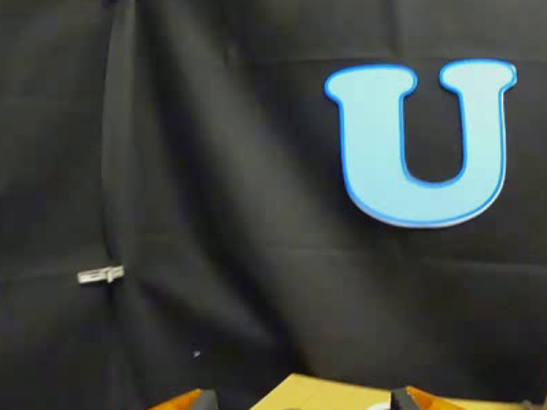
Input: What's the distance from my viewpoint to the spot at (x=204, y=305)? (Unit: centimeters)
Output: 88.0 cm
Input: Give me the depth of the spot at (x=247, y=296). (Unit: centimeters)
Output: 84.4 cm
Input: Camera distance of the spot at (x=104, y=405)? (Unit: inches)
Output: 34.8 in
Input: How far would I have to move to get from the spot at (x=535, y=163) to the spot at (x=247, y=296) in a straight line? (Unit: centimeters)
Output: 59.8 cm
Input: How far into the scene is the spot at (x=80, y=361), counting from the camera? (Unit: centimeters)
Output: 84.7 cm
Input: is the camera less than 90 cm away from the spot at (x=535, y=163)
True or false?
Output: True
